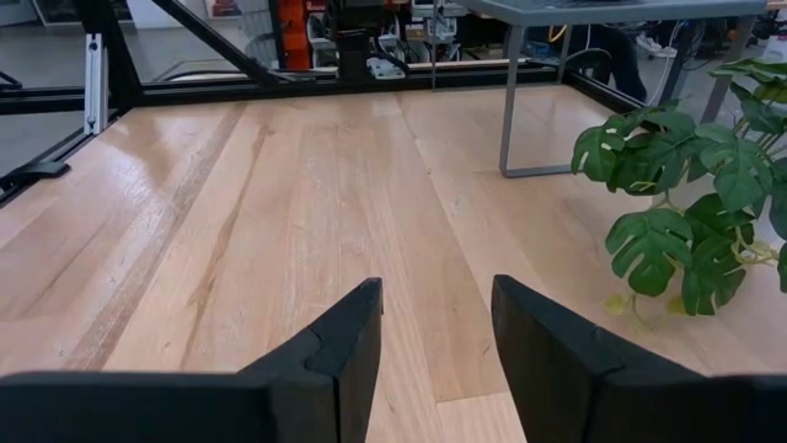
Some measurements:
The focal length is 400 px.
lateral gap from the fingertips to the small green potted plant (centimeters; positive means right): +14.7
fingers to the small green potted plant forward along the tool axis (centimeters): 11.2
